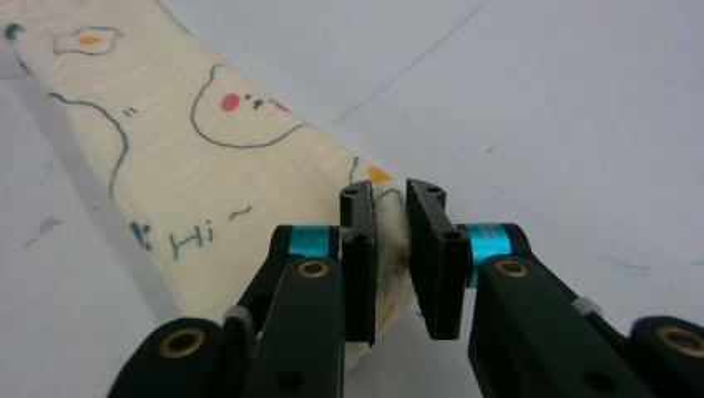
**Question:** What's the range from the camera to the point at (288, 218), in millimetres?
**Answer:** Around 101 mm.

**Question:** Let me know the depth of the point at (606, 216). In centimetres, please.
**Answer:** I'd estimate 12.1 cm.

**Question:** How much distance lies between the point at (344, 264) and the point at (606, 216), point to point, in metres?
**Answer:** My estimate is 0.100 m.

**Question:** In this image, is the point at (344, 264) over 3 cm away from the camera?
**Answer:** Yes

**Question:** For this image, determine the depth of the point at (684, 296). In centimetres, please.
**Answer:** Somewhere near 10.7 cm.

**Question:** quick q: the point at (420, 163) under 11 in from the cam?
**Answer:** Yes

